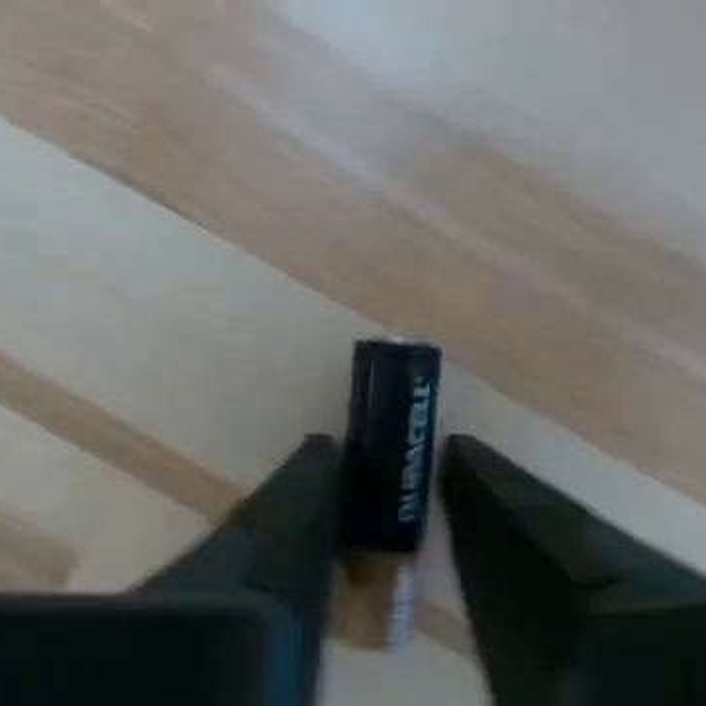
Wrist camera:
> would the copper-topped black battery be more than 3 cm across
no
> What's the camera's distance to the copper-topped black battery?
Close to 8.5 cm.
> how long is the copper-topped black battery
2.9 cm.
